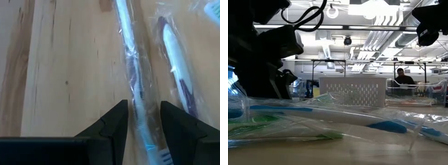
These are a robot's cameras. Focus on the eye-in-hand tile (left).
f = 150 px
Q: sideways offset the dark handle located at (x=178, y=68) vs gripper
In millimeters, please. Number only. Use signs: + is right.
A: +25
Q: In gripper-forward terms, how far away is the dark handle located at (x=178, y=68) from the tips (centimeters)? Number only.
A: 1.2
